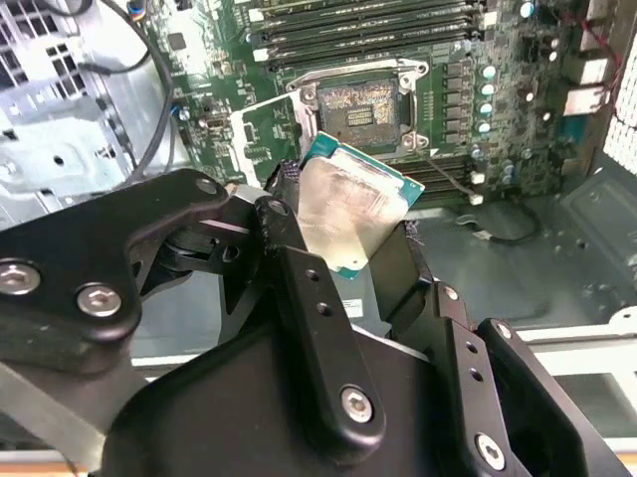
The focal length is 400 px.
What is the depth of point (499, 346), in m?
0.106
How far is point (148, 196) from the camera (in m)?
0.089
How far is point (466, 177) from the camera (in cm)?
31.9
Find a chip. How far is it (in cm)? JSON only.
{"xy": [351, 207], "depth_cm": 14.6}
